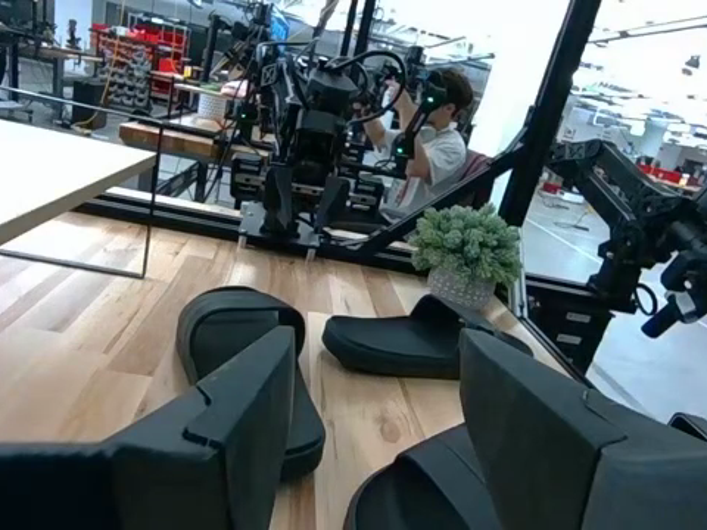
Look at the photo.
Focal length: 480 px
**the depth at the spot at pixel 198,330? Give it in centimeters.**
38.6 cm

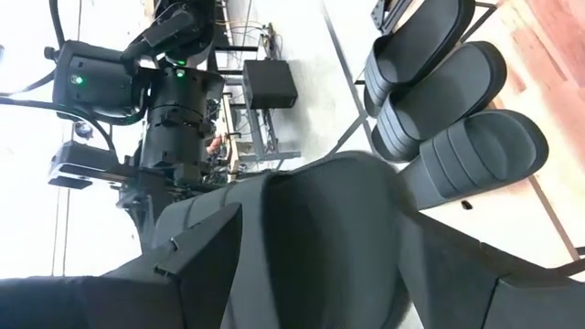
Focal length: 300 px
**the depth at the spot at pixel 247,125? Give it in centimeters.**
393.1 cm

